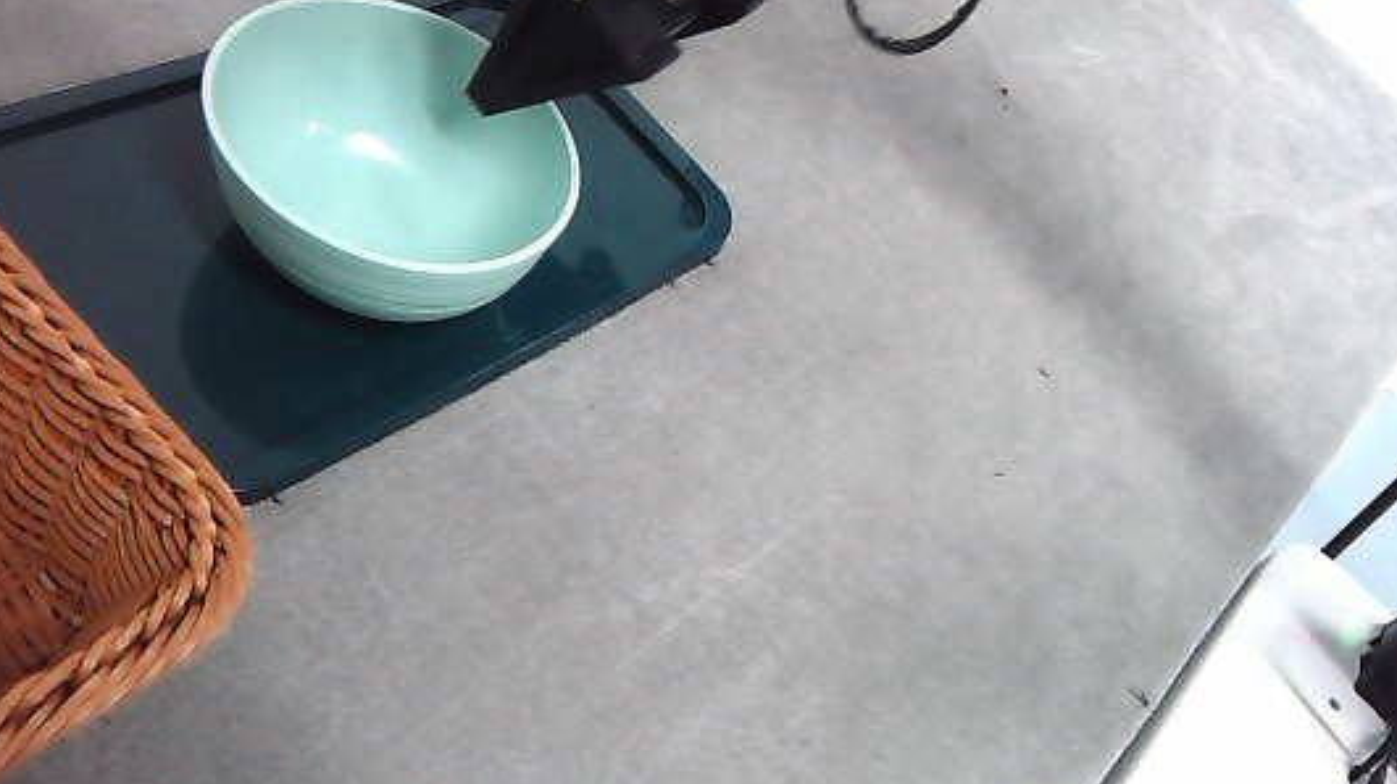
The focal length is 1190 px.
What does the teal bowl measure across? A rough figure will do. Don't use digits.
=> twelve centimetres
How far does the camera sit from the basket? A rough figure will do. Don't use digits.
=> thirty-two centimetres
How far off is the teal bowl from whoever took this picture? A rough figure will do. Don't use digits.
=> forty-five centimetres
